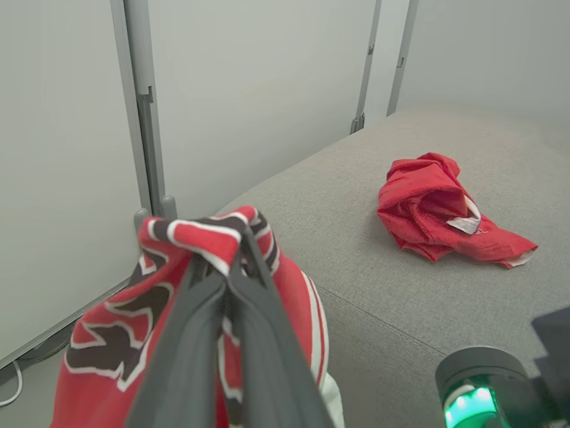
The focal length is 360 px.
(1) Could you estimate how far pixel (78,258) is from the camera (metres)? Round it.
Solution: Depth: 0.67 metres.
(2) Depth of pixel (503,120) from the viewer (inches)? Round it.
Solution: The depth is 41 inches.
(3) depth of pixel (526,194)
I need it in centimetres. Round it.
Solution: The depth is 64 centimetres.
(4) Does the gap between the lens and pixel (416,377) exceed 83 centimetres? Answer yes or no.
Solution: no
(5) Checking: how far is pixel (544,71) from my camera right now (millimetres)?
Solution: 1148 millimetres or so.
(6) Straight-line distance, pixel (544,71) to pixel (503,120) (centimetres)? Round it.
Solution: Looks like 29 centimetres.
